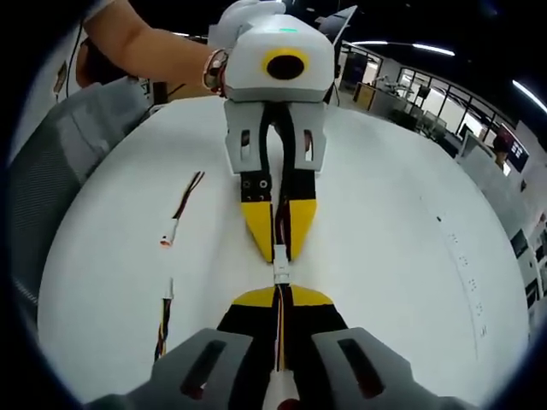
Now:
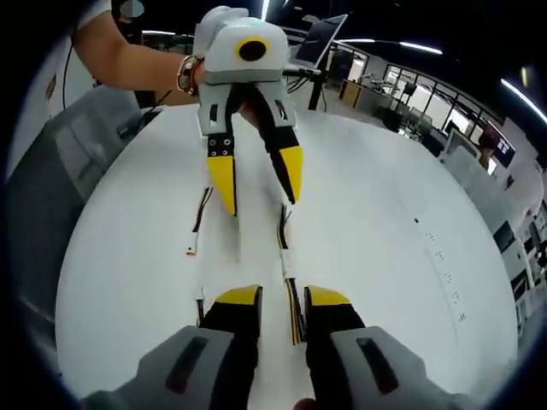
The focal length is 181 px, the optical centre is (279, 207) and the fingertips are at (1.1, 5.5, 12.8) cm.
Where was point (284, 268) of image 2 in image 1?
[275, 270]
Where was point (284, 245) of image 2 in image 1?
[278, 239]
